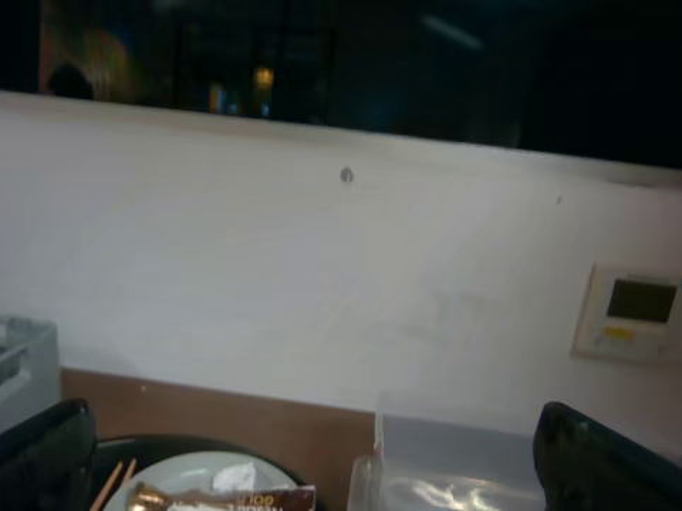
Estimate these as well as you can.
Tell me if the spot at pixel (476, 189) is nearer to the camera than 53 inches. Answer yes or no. Yes
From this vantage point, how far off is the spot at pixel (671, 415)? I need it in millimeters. Approx. 668 millimeters
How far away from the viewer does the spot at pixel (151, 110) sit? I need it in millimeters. Approx. 598 millimeters
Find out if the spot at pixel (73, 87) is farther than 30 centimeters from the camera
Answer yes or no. Yes
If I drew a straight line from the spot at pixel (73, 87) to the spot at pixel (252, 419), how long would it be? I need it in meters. Approx. 0.506 meters
